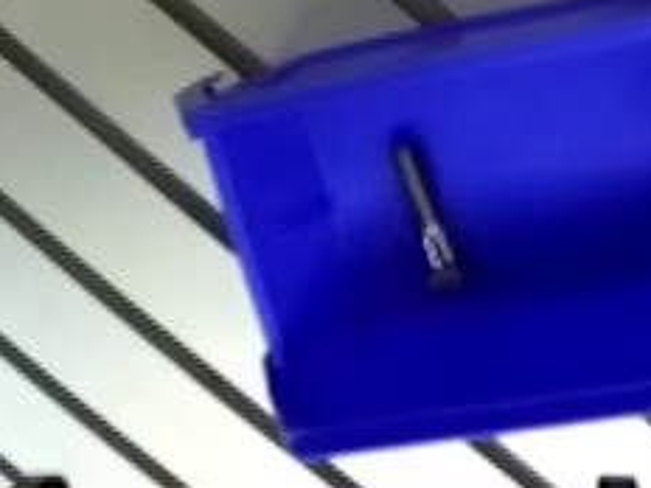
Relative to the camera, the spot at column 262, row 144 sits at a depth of 32 cm.
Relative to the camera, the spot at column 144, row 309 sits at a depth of 38 cm.
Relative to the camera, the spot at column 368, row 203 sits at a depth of 34 cm.
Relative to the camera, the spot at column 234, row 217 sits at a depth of 32 cm.
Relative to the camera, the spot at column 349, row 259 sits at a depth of 35 cm.
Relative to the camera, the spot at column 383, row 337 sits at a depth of 33 cm.
